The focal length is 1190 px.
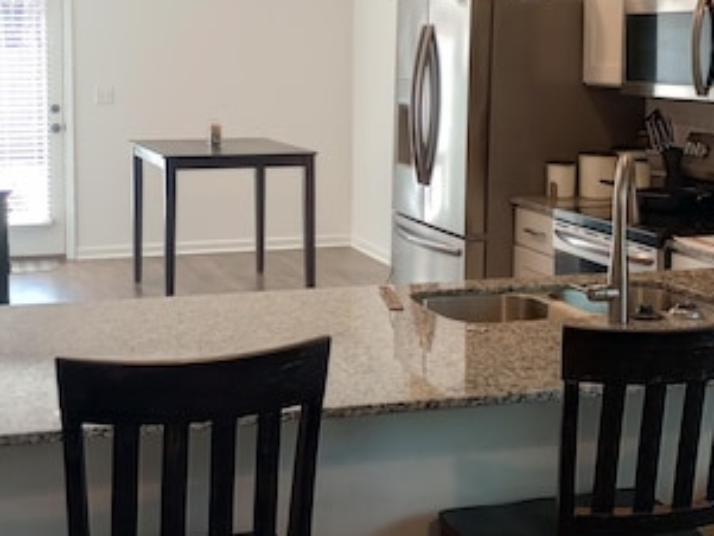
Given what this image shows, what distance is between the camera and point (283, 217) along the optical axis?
27.7ft

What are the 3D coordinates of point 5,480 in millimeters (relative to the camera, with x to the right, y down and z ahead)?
(-590, 354, 2031)

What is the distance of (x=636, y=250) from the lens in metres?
3.91

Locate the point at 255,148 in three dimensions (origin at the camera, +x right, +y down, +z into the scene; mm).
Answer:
(-577, -679, 6686)

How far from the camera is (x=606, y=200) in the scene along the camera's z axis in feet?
14.9

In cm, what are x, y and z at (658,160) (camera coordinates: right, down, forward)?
(120, -43, 473)

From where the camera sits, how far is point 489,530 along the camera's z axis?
2162 millimetres

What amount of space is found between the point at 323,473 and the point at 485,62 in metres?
2.78

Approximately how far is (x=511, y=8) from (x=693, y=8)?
872mm

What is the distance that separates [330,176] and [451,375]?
6374mm

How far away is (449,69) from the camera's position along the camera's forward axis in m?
4.77

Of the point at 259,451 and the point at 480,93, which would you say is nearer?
the point at 259,451

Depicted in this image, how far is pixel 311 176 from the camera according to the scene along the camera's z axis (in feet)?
20.4

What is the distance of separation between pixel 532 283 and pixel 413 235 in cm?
216

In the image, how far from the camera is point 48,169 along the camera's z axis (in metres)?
7.99

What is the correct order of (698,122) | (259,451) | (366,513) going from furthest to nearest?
(698,122) > (366,513) > (259,451)

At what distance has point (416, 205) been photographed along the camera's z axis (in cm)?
520

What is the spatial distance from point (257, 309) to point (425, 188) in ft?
8.14

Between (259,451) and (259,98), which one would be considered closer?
(259,451)

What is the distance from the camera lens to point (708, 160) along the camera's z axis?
4472 mm

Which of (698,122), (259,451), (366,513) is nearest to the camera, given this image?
(259,451)

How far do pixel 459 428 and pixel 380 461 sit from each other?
0.16 meters

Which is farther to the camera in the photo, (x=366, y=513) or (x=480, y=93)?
(x=480, y=93)
